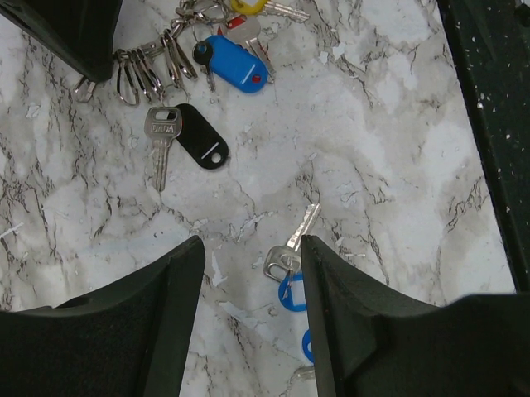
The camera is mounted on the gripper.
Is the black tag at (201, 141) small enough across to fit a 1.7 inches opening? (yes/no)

yes

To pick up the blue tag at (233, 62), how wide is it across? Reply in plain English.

0.9 inches or so.

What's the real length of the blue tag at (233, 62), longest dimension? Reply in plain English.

Best guess, 1.5 inches.

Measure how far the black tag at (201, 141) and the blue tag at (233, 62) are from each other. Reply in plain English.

Close to 2.1 inches.

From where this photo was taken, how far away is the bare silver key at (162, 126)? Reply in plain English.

Estimated at 7.9 inches.

